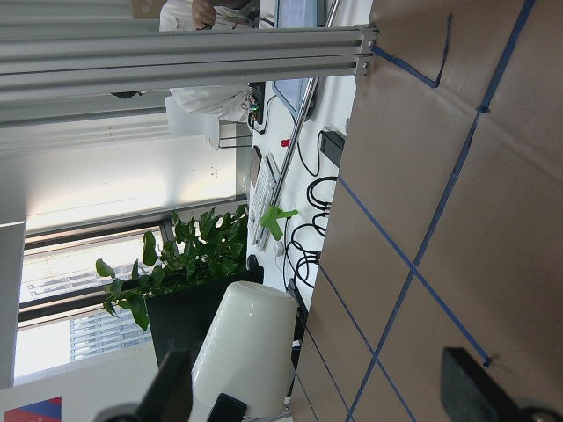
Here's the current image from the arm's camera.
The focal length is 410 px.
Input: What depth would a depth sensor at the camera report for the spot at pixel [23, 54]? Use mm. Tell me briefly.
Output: Maybe 427 millimeters.
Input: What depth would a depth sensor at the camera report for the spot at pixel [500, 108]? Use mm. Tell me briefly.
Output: Maybe 415 millimeters.
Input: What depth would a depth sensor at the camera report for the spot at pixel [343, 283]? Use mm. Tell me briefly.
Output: Maybe 817 millimeters.
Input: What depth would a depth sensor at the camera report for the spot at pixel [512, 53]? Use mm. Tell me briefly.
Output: Maybe 391 millimeters.
